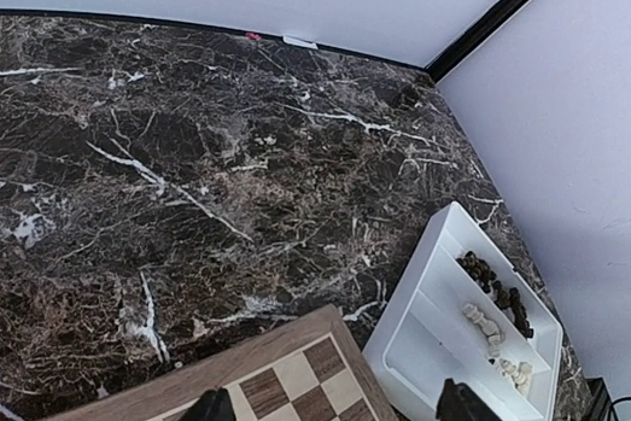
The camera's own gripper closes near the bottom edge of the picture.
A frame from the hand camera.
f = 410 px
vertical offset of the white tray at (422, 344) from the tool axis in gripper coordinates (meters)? 0.228 meters down
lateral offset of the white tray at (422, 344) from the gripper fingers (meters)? 0.097 meters right
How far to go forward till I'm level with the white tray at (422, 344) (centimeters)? approximately 24.5 centimeters
